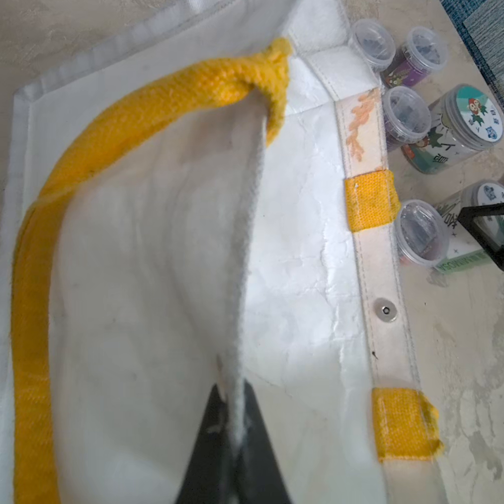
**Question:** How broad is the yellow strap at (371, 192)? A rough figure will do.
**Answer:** roughly 37 mm

